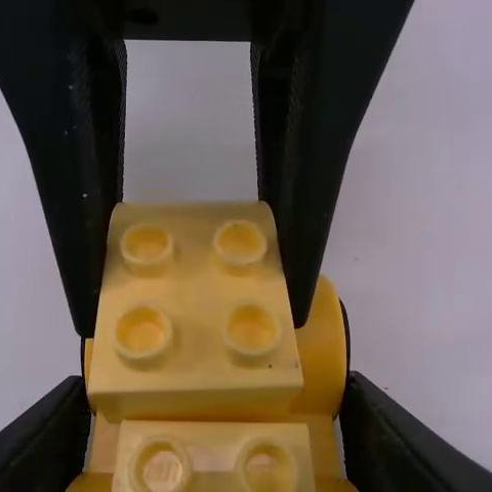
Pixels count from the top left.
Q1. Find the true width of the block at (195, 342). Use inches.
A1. 1.3 inches

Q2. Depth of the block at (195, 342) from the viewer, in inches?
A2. 2.5 inches

